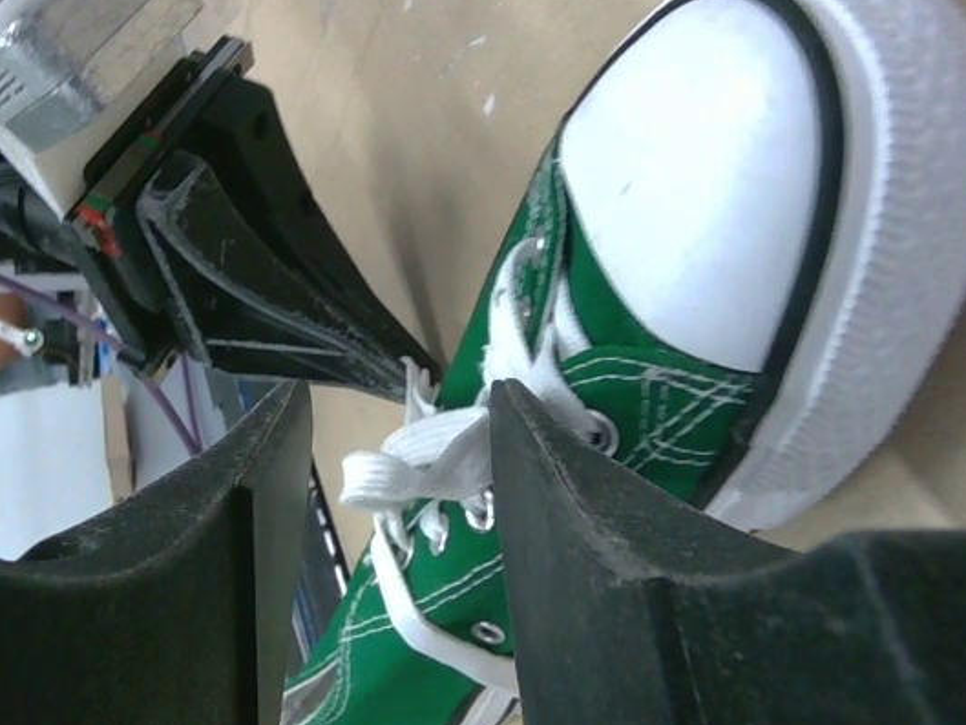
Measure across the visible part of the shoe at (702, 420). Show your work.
Real size ≈ 7.6 cm
Edge pixels: (488, 283), (820, 495)
Apparent size = √((820 − 488)² + (495 − 283)²) = 394 px
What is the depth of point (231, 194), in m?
0.236
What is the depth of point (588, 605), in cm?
6.6
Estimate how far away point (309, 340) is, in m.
0.265
